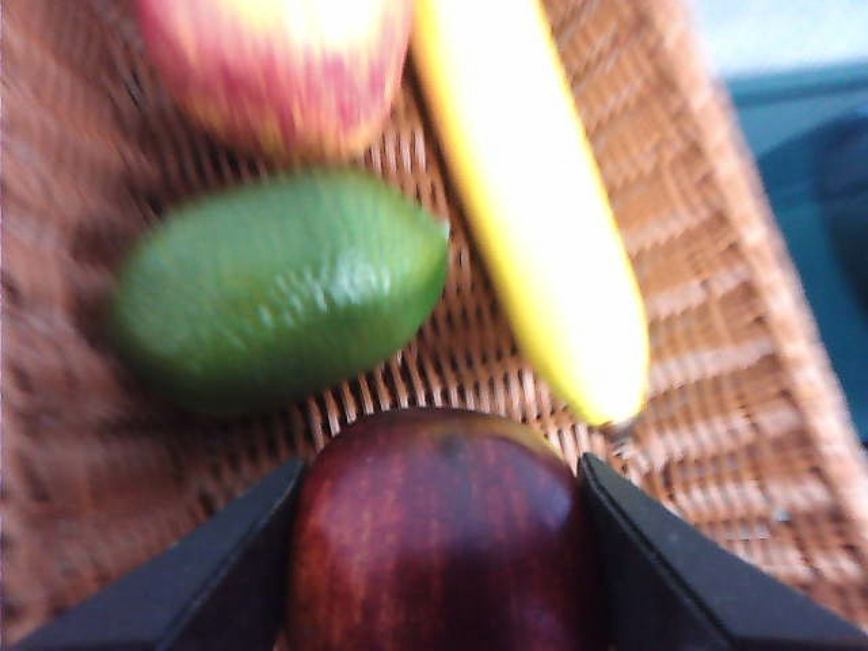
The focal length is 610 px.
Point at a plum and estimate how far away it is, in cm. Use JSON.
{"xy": [442, 537], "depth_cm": 9.2}
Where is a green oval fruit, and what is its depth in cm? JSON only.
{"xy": [278, 285], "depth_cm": 13.6}
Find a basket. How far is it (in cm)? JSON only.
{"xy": [731, 339], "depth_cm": 17.3}
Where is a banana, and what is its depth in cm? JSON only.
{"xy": [537, 205], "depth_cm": 17.1}
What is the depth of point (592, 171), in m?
0.183
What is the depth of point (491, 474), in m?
0.101
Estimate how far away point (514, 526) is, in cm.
9.5
